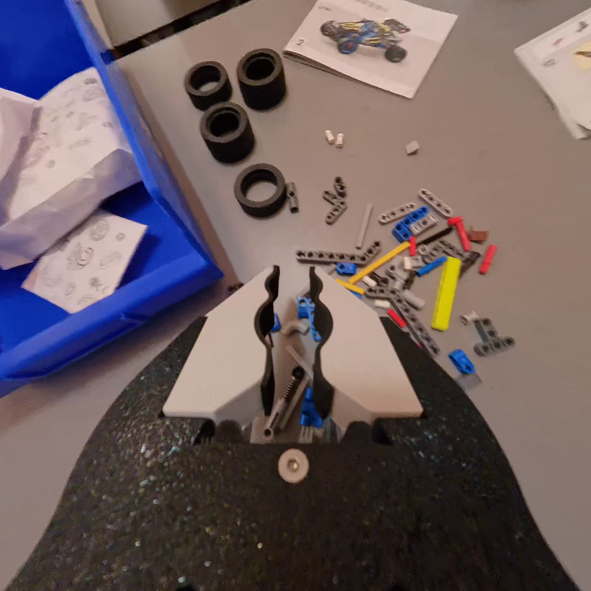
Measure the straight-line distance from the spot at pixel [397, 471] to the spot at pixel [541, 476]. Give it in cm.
18.8 centimeters.
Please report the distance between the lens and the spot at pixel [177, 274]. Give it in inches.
5.9 inches.
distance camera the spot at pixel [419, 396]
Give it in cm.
6.8 centimeters.
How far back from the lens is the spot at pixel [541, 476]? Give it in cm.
15.5 centimeters.
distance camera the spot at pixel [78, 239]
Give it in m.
0.208 meters.
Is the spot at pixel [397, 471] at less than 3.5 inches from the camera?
Yes.
